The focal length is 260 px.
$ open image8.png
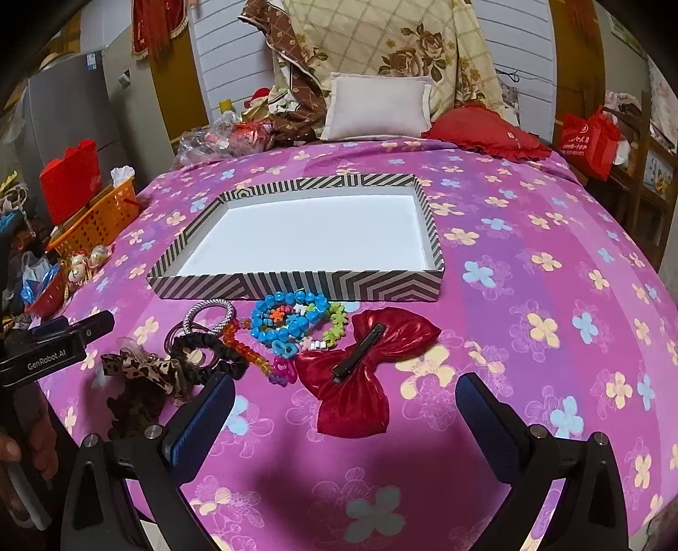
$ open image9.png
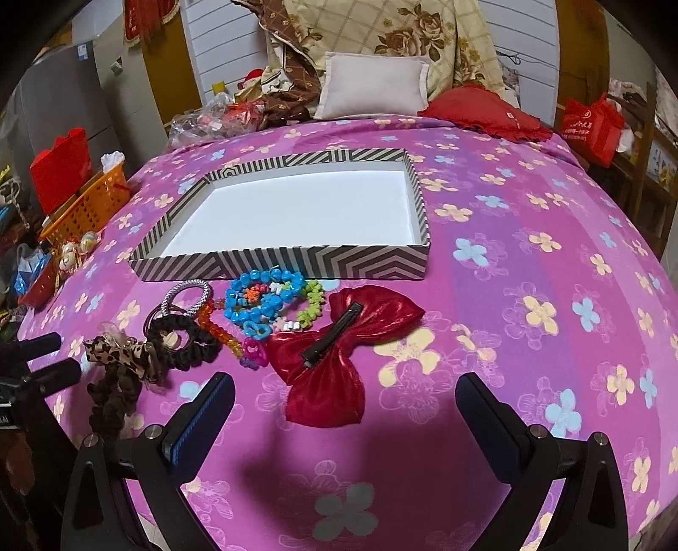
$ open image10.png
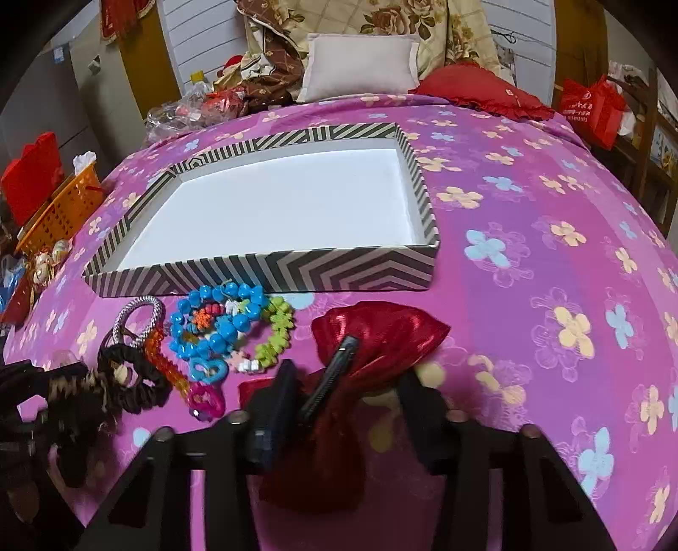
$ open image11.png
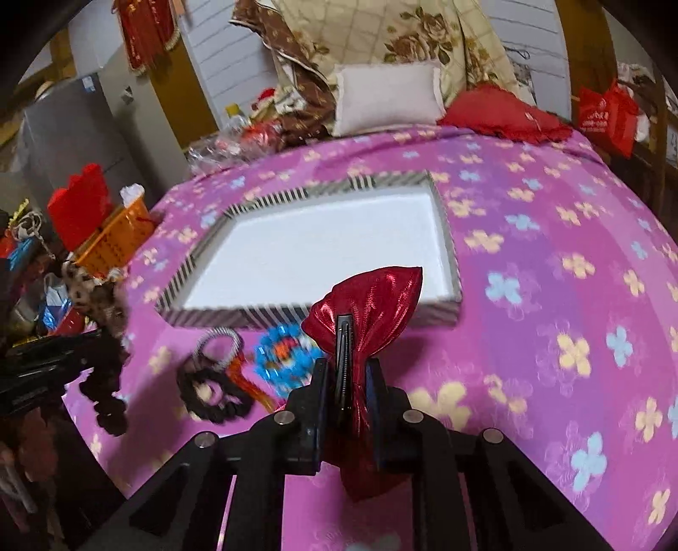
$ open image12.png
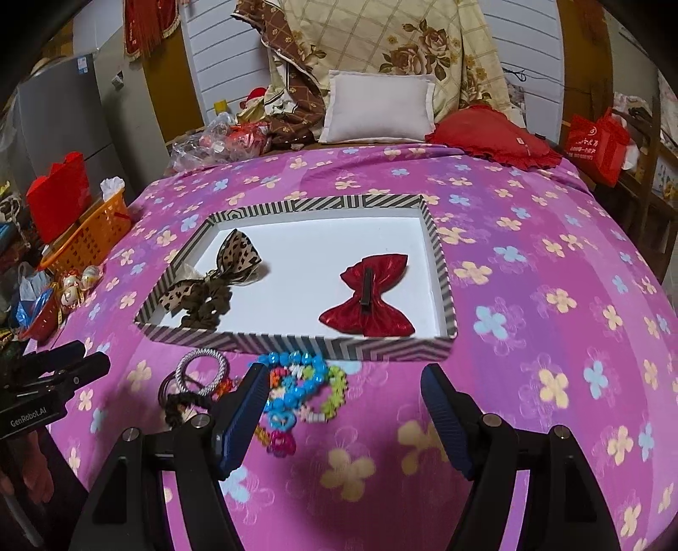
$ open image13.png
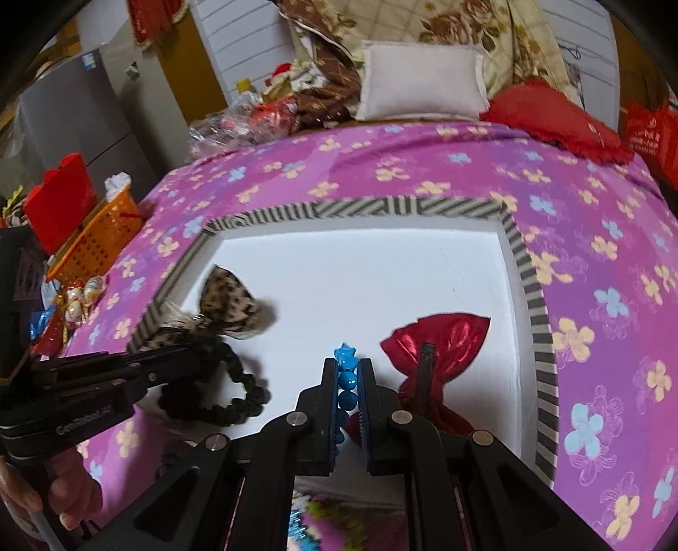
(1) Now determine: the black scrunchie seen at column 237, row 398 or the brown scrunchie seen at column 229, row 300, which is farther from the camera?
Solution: The brown scrunchie.
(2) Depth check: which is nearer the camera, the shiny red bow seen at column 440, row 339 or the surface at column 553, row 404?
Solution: The surface at column 553, row 404.
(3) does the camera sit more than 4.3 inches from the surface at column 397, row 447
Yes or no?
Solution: No.
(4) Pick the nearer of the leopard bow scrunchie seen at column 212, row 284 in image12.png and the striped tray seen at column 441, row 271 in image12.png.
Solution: The striped tray.
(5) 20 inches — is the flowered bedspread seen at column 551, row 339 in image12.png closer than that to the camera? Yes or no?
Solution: Yes.
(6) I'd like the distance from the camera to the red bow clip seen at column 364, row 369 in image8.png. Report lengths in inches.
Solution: 6.8 inches.
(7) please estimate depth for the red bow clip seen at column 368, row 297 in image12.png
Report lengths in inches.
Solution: 9.0 inches.
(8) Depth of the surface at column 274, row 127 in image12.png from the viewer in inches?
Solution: 31.0 inches.
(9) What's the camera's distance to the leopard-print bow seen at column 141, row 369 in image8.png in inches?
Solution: 5.4 inches.
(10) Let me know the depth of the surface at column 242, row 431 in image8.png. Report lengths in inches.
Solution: 6.4 inches.
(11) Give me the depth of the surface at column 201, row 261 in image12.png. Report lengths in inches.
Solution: 13.5 inches.
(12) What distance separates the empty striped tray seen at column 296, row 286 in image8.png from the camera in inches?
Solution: 8.9 inches.
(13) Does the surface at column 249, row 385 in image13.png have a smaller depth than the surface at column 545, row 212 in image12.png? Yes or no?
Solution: Yes.
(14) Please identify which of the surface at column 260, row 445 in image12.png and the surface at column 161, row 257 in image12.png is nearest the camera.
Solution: The surface at column 260, row 445 in image12.png.
